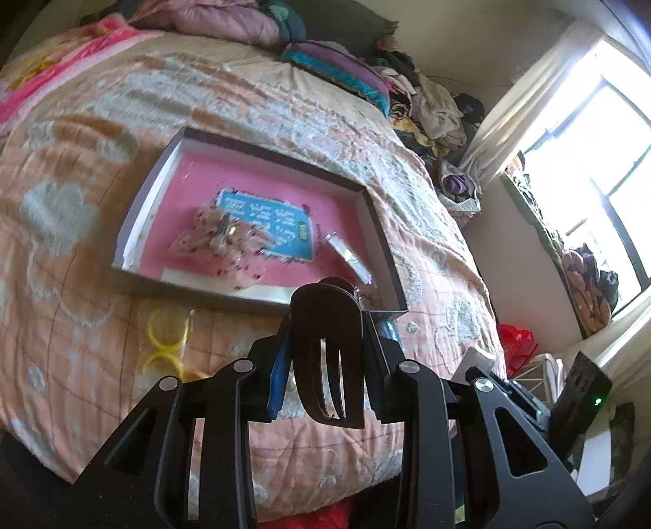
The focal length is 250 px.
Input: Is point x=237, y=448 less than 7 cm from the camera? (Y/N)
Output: Y
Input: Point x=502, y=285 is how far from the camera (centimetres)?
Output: about 139.6 cm
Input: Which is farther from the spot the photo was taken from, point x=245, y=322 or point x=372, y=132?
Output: point x=372, y=132
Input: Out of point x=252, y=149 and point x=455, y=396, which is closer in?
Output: point x=455, y=396
